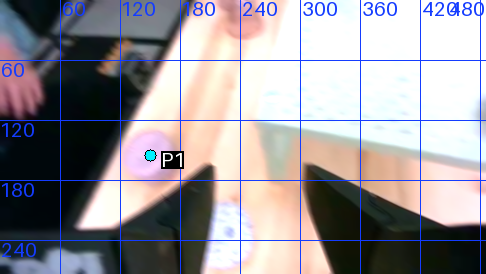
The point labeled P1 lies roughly 8.5 inches from the fingertips.
